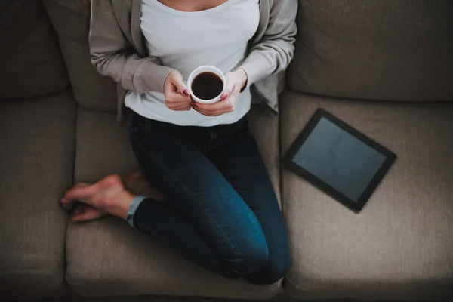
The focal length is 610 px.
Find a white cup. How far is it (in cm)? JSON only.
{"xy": [202, 71], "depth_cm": 131.1}
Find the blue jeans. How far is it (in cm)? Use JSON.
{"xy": [211, 199], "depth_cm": 149.6}
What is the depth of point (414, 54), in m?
1.603
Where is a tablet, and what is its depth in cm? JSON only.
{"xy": [339, 160], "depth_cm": 166.5}
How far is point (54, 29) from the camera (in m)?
1.557
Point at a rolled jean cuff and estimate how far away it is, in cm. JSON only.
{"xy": [134, 209], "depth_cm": 154.1}
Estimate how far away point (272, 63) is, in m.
1.523
